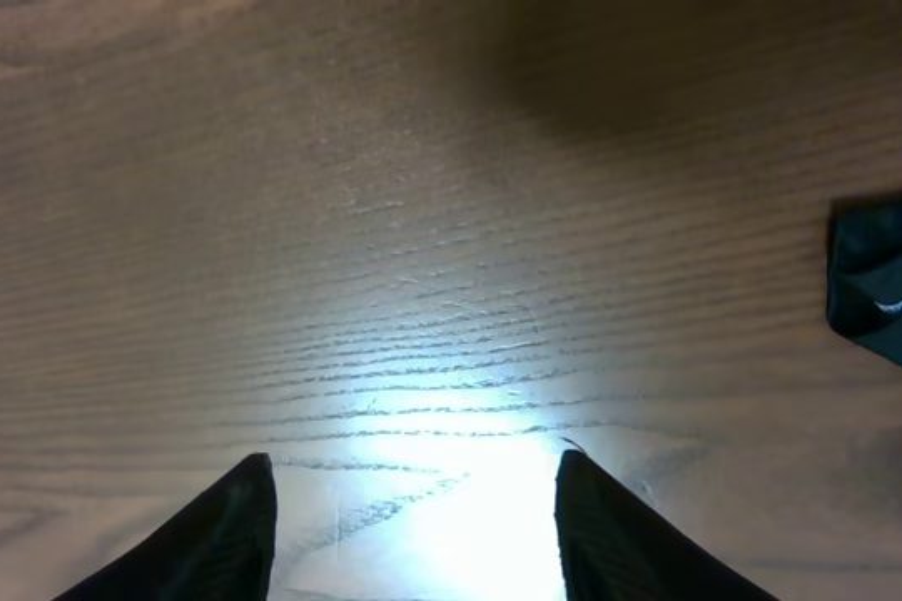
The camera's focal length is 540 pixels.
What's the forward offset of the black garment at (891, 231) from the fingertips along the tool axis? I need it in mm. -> 83 mm
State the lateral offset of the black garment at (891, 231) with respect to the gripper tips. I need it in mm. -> right by 142 mm
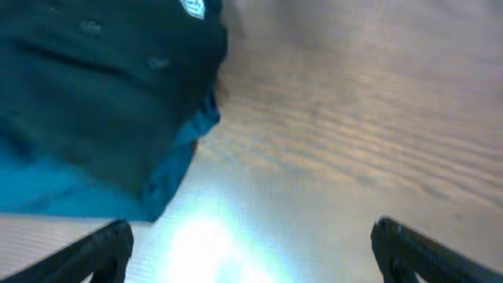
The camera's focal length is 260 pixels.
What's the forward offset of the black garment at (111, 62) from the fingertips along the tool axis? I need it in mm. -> 103 mm
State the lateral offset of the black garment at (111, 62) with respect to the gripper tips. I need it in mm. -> left by 94 mm
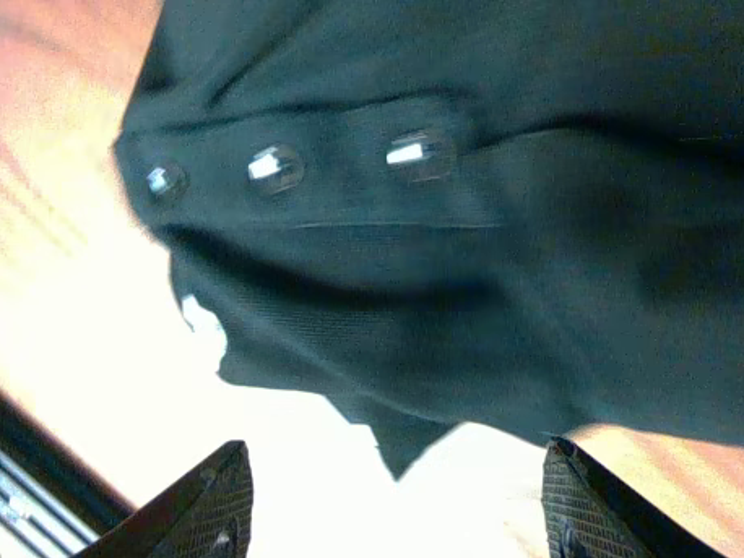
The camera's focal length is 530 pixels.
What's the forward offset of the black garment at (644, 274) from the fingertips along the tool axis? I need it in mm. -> 46 mm
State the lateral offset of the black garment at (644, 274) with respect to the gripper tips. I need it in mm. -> right by 60 mm
